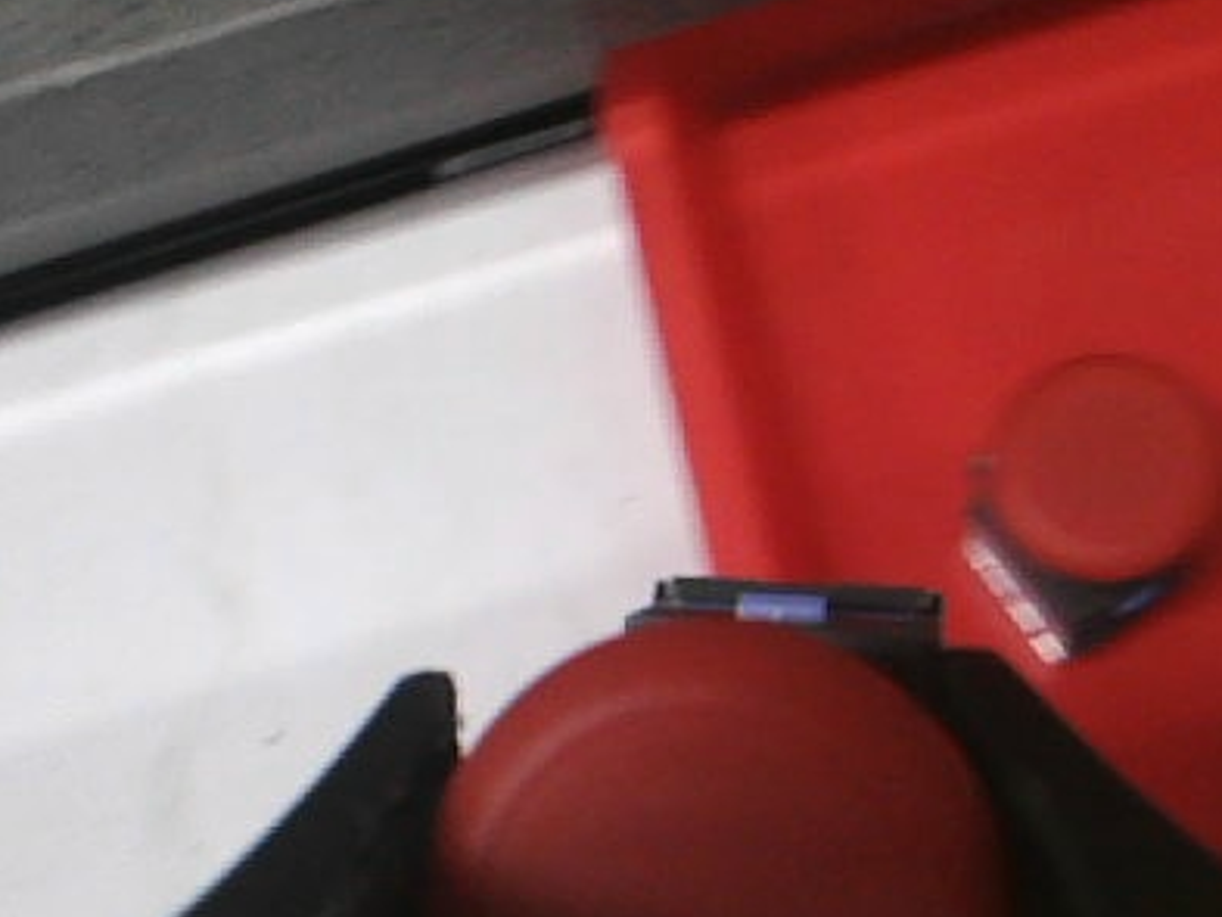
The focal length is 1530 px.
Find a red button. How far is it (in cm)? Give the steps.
Position in the image: (726, 893)
Endpoints: (433, 882), (1005, 882)
Size in the image = 1005 - 433 = 572 px
Physical size ≈ 3.2 cm
Distance = focal length · physical size / size in the image = 1530 · 3.2 / 572 = 8.6 cm
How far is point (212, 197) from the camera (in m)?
0.348
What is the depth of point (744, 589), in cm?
12.7
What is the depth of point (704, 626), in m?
0.095
